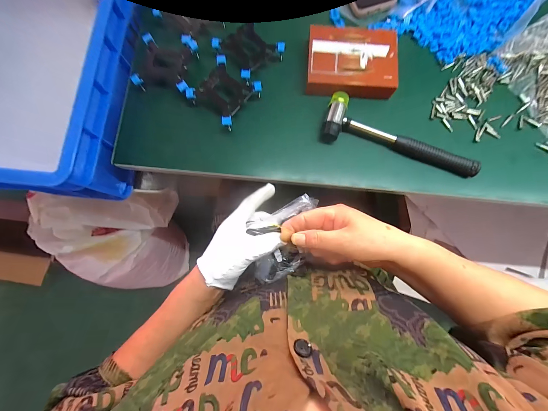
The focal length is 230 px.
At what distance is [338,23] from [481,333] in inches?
19.63

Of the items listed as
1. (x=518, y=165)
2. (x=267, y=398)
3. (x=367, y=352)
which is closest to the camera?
(x=267, y=398)

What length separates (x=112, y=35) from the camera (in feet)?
1.184

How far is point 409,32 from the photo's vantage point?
40.4 cm

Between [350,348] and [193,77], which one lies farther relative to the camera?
[193,77]

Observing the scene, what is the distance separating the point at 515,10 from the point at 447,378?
0.591 metres

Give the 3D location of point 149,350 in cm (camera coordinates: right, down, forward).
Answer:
(-15.6, 18.1, 29.1)

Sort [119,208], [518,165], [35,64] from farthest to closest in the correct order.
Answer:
[35,64], [119,208], [518,165]

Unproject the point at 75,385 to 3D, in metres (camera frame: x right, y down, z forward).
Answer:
(-0.229, 0.208, 0.269)

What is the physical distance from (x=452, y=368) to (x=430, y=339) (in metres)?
0.028

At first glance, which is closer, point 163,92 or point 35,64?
point 163,92

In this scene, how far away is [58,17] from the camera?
0.791 m

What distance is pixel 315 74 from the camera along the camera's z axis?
360 mm

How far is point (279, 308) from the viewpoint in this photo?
248 millimetres

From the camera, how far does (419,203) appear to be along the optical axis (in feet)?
2.627

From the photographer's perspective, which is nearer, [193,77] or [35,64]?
[193,77]

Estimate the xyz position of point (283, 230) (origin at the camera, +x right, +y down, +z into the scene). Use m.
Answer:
(0.012, 0.032, 0.301)

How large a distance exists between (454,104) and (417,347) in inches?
14.89

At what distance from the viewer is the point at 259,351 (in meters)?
0.215

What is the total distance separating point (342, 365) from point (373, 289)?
3.87 inches

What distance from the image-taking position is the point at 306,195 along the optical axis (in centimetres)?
30.3

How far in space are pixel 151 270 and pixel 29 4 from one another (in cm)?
91.3

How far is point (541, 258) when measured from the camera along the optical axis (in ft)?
2.513
